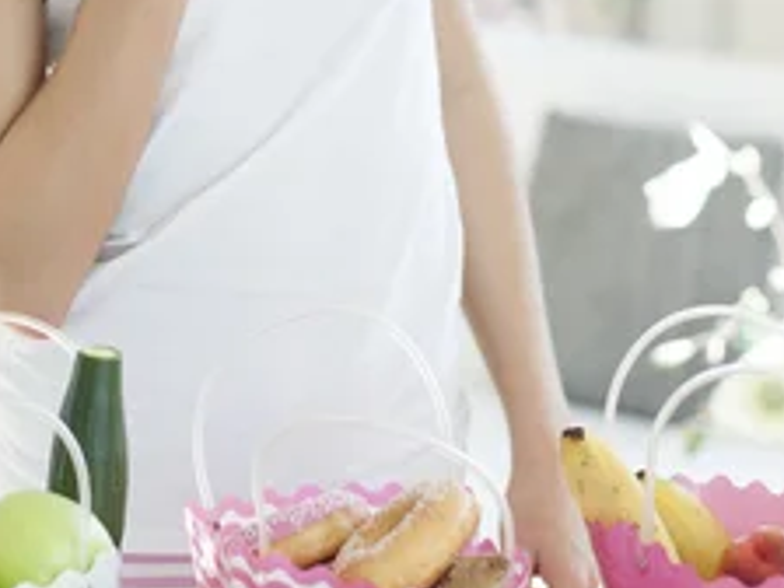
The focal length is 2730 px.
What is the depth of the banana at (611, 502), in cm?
128.6
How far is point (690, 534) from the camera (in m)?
1.291
